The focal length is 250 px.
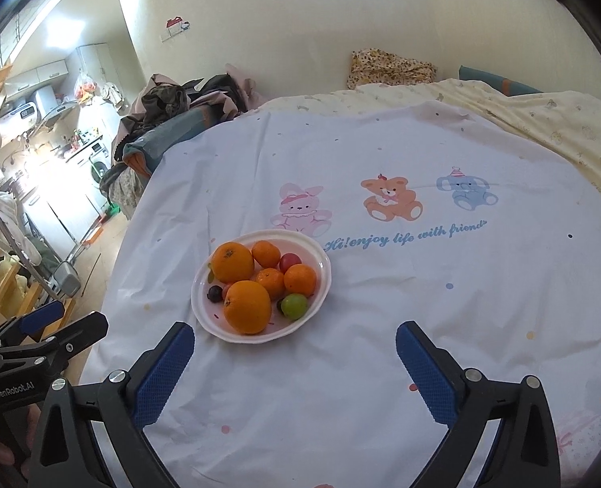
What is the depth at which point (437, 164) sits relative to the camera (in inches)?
18.44

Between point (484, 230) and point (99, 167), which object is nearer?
point (484, 230)

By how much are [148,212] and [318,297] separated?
433 mm

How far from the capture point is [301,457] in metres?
0.162

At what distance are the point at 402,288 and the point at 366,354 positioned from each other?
97mm

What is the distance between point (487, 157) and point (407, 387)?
1.882ft

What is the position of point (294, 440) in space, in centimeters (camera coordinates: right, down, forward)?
(-0.5, 18.6, 18.0)

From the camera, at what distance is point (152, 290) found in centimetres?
34.0

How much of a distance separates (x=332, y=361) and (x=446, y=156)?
52.3cm

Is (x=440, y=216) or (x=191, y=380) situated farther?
(x=440, y=216)

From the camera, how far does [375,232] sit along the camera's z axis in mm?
368

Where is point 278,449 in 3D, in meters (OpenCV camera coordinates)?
(-0.020, 0.194, 0.172)

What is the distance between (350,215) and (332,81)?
1.422m

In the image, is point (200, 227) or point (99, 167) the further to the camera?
point (99, 167)

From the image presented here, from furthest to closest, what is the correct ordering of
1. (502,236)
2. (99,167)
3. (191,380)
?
(99,167)
(502,236)
(191,380)

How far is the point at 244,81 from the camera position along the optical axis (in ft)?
3.813

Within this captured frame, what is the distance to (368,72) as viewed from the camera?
1.261 m

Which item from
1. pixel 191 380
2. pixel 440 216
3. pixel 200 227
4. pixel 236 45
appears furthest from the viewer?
pixel 236 45

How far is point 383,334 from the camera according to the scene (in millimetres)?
251

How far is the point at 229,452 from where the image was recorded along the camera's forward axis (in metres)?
0.170

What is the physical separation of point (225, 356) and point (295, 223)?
0.253 metres

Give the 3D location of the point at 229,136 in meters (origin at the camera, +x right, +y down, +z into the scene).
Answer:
(-0.228, -0.351, 0.724)

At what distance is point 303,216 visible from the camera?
0.442 metres
